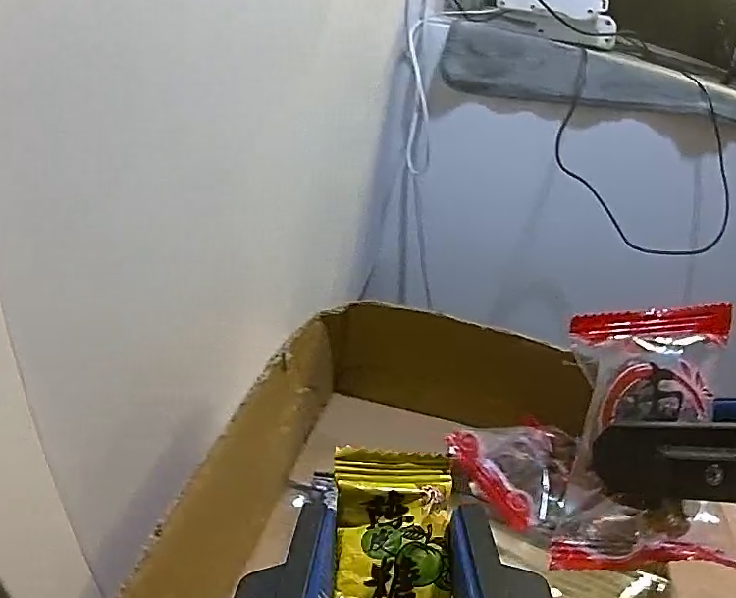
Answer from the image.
Q: What distance separates point (120, 131) from the camera?
A: Its depth is about 6.7 in.
Q: the depth at point (313, 3)?
A: About 13.0 in from the camera.
Q: how much further back is point (345, 245) compared to point (540, 375)
A: 10.6 in, approximately.
Q: I'm wondering how far point (313, 3) is from point (261, 190).
A: The distance is about 4.7 in.
Q: distance camera point (261, 190)
A: Roughly 12.5 in from the viewpoint.
